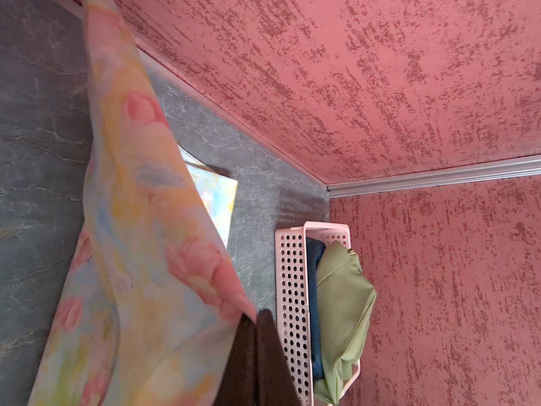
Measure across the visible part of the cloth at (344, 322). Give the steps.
True span: about 9.9 cm
Endpoints: (320, 322), (369, 323)
Apparent span = sqrt((369 - 320)^2 + (323 - 322)^2) = 49 px
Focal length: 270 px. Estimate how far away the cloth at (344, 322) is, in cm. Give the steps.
Distance from the camera = focal length * true span / apparent span = 270 * 9.9 / 49 = 54.6 cm
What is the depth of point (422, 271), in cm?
70.6
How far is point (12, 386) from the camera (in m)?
0.244
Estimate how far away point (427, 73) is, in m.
0.400
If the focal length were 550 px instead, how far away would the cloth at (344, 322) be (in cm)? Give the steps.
Distance from the camera = focal length * true span / apparent span = 550 * 9.9 / 49 = 111.1 cm
